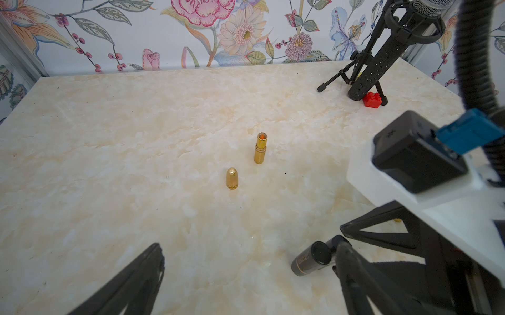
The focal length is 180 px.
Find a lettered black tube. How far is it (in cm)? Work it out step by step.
Location: (311, 259)
Endpoints: (308, 247), (317, 269)
Apparent size = sqrt((317 - 308)**2 + (269 - 247)**2) = 24 px
True size ~ 2.1 cm
Depth = focal length * true size / apparent size = 180 * 2.1 / 24 = 15.8 cm
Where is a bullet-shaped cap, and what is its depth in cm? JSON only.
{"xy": [232, 179], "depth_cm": 27.0}
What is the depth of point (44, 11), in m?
0.380
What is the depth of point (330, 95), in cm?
47.4
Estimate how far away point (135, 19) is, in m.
0.430
